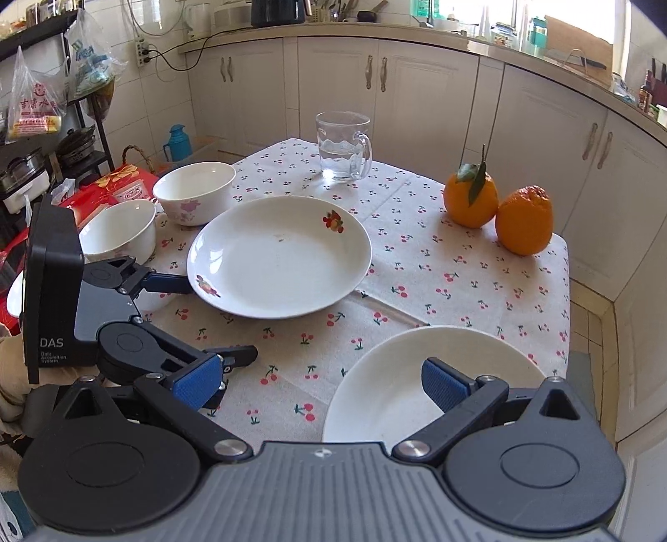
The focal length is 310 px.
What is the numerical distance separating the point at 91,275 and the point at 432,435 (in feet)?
0.84

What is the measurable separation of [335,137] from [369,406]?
354 mm

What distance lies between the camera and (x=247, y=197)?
425mm

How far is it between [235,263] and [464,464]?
31.2 cm

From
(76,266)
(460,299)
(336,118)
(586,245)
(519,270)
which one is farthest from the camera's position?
(586,245)

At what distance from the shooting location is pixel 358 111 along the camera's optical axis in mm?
1108

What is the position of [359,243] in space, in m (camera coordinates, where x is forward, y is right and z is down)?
(0.313, 0.037, -0.043)

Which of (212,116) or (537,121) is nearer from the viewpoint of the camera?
(537,121)

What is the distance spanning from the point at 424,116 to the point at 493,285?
3.040 feet

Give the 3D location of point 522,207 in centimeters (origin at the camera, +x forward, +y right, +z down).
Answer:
(31.0, 24.0, -9.5)

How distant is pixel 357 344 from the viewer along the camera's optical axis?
0.857 ft

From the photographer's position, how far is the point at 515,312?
285mm

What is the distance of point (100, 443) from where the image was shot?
4.8 centimetres

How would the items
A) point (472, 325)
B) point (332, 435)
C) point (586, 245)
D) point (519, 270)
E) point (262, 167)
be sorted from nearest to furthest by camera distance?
1. point (332, 435)
2. point (472, 325)
3. point (519, 270)
4. point (262, 167)
5. point (586, 245)

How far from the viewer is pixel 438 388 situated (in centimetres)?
10.8

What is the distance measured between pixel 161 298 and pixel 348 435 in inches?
9.00

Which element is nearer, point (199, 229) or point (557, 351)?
point (557, 351)

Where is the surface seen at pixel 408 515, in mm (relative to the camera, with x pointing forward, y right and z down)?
(39, 14, 37)

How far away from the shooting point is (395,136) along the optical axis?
109.8cm

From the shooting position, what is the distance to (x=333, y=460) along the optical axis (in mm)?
52

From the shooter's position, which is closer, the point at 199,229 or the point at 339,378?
the point at 339,378

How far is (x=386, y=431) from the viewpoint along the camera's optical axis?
0.20 meters

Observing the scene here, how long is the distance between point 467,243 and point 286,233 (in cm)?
22.6
